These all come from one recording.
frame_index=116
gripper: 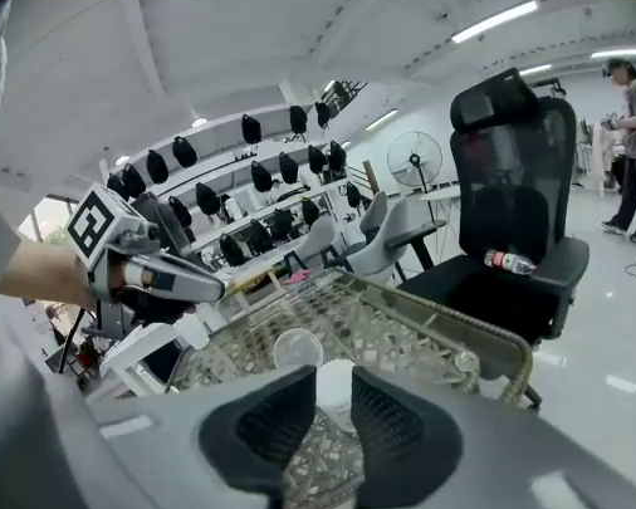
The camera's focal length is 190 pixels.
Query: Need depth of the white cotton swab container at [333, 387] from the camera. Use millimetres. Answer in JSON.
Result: {"value_mm": 155}
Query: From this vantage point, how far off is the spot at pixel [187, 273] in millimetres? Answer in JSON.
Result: {"value_mm": 186}
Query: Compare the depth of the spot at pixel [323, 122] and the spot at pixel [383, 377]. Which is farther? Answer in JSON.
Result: {"value": "spot at pixel [323, 122]"}
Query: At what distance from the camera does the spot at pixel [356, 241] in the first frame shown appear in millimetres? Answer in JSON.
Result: {"value_mm": 1999}
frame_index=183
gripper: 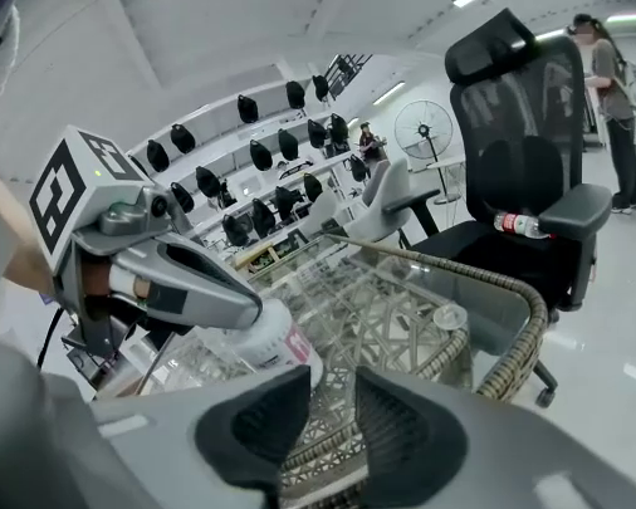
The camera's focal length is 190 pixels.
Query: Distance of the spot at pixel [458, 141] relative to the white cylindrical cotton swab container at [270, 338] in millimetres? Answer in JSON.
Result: {"value_mm": 5427}
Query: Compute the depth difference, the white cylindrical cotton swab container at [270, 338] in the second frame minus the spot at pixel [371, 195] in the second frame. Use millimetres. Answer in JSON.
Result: {"value_mm": -1042}
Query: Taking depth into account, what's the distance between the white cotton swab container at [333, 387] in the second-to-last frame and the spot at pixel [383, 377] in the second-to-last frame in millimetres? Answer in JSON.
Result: {"value_mm": 99}
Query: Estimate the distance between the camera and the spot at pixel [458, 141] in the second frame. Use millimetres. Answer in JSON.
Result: {"value_mm": 3453}
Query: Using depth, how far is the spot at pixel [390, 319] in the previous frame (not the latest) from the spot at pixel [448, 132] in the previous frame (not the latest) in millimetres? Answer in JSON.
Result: {"value_mm": 5173}
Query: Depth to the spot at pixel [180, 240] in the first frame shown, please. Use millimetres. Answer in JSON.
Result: {"value_mm": 802}
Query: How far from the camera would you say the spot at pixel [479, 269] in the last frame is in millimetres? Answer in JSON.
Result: {"value_mm": 165}
